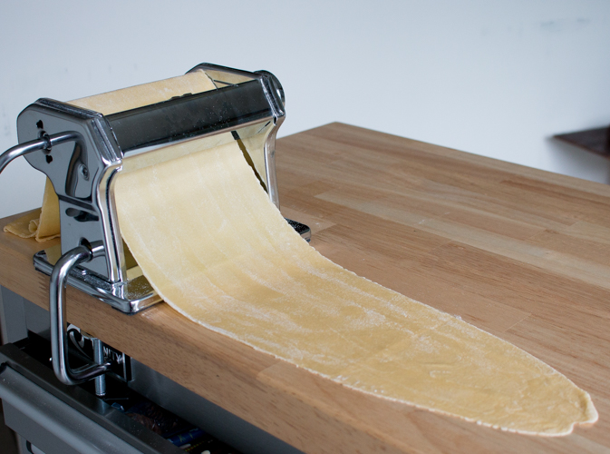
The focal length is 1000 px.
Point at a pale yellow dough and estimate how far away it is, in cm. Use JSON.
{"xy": [322, 302], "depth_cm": 65.8}
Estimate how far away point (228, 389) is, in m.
0.609
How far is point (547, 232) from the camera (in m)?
0.794
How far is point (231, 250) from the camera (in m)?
0.706
